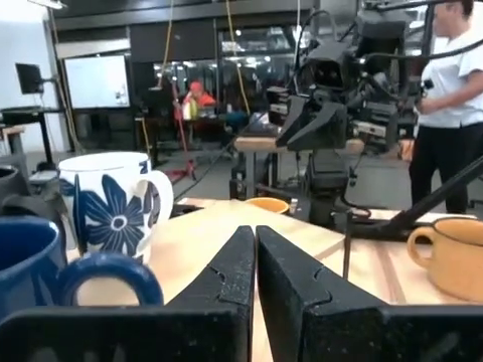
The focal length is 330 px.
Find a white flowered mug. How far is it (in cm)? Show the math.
Location: (110, 181)
Opposite edges: (67, 207), (172, 207)
Size in the image = 172 - 67 = 105 px
Real size ≈ 8.7 cm
Distance from the camera = focal length * real size / size in the image = 330 * 8.7 / 105 = 27.3 cm
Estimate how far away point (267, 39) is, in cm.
473.9
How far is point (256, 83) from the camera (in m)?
4.833
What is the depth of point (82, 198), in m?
0.249
